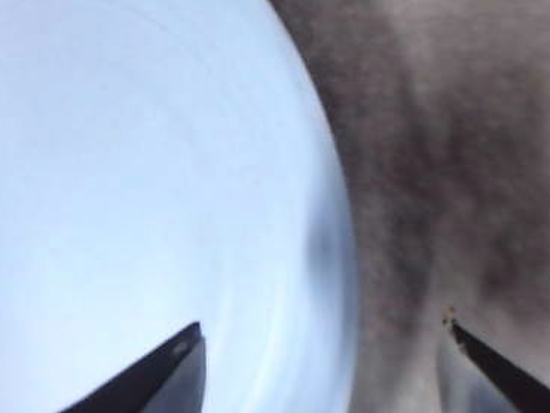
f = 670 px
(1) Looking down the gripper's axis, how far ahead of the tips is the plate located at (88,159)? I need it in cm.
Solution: Approx. 6.8 cm.
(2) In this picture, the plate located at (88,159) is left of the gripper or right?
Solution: I'm going with left.
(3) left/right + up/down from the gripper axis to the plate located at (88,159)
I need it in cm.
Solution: It's 6.3 cm left and 2.0 cm up.
